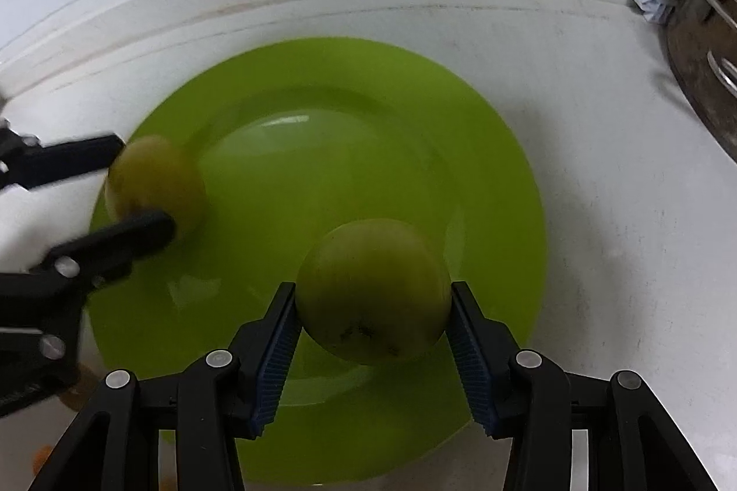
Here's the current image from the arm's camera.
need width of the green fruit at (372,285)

44mm

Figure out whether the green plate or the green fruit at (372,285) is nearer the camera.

the green fruit

